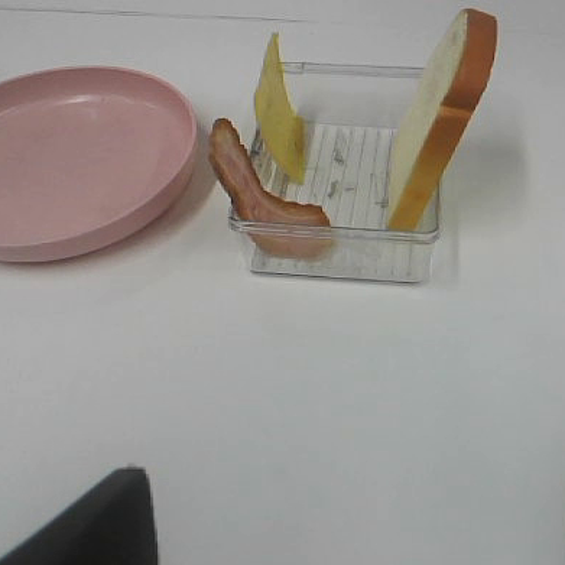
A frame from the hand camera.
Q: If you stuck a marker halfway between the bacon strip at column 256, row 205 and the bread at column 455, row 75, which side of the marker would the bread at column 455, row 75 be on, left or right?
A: right
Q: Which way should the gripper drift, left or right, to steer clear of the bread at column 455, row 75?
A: left
